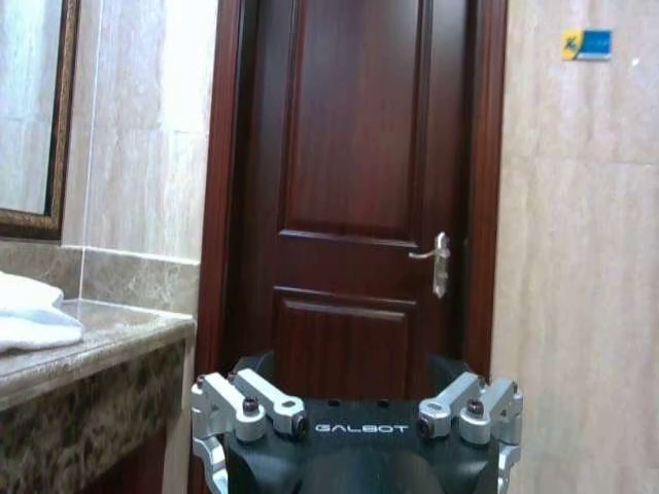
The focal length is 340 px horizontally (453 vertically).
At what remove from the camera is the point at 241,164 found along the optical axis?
101.7 centimetres

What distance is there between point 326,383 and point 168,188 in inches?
25.04

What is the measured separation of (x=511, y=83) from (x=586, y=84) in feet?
0.643

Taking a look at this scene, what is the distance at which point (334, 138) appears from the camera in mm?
1046

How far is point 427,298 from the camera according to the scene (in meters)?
1.000

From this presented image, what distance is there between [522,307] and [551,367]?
13.7cm

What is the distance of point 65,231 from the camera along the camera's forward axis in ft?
3.046

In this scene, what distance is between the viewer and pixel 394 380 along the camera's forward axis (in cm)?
99.8

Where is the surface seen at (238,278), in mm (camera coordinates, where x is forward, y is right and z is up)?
(1024, -293, -62)

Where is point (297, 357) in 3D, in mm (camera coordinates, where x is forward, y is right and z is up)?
(1023, -114, -242)

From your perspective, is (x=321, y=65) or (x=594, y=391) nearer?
(x=594, y=391)

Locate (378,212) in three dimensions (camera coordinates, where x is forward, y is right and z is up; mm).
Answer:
(1026, 133, 89)

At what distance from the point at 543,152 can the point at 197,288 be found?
99.0cm

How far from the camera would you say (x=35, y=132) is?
99.9 cm

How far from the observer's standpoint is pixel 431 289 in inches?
39.36

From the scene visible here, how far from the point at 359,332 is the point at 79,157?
902 millimetres

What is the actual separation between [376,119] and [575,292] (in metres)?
0.655

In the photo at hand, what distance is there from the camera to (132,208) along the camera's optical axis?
98.0 cm

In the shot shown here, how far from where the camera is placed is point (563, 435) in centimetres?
86.5
